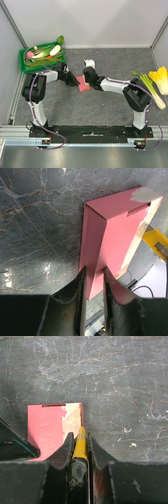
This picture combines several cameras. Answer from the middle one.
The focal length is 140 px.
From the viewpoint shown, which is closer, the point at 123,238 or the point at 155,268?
the point at 123,238

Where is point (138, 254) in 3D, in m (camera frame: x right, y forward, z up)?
(0.133, 0.326, -0.006)

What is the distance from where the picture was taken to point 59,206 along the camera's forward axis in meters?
0.09

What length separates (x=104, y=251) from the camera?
0.384 feet

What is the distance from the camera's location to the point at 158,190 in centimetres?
17.3

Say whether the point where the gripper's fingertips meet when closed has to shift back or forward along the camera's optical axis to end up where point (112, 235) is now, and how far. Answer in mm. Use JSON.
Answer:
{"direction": "back", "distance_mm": 41}

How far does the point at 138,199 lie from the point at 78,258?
8.0 cm

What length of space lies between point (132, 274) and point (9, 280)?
43.9cm

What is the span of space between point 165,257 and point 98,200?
0.10 m

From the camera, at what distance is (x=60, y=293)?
8.0 centimetres

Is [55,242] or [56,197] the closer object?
[56,197]

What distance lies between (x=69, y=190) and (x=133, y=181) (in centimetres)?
7.2

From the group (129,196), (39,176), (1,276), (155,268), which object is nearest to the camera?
(39,176)

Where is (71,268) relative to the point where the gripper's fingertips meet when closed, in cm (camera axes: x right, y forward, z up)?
(-2.5, 0.2, 0.2)

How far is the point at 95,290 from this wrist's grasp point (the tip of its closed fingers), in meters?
0.03

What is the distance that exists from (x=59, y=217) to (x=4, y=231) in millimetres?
34

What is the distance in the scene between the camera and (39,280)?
0.414 feet

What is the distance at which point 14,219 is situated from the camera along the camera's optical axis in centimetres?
7.6

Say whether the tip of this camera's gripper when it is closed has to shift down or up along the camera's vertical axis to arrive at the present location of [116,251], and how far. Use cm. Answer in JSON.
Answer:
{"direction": "up", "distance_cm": 2.1}

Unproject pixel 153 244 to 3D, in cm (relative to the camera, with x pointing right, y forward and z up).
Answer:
(8.1, 15.4, 0.9)

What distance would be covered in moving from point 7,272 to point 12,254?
0.02m

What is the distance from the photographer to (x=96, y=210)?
3.73 inches

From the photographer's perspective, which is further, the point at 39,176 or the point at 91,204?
the point at 91,204

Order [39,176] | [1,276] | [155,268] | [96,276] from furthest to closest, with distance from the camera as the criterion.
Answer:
[155,268]
[96,276]
[1,276]
[39,176]

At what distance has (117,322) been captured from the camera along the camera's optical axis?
57mm

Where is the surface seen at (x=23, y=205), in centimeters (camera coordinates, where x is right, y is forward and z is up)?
(-3.1, 7.4, 2.4)

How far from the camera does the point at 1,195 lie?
2.57 inches
